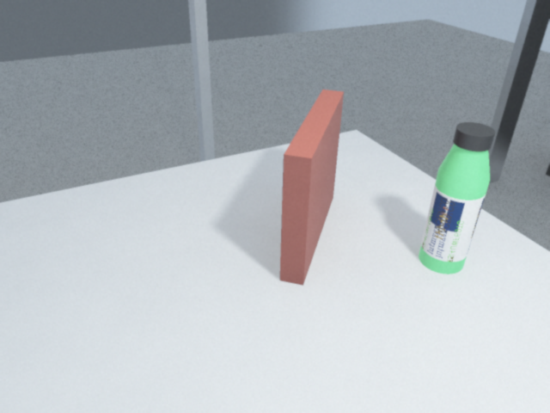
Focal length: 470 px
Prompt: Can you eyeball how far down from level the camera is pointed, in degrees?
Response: 33

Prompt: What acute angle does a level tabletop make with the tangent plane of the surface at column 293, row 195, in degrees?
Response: 90

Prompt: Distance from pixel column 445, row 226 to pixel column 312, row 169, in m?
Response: 0.139

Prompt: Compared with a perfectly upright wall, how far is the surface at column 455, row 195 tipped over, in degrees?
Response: 1

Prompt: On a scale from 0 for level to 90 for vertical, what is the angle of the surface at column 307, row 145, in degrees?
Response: 0

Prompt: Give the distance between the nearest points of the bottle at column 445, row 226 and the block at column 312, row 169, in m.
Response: 0.099

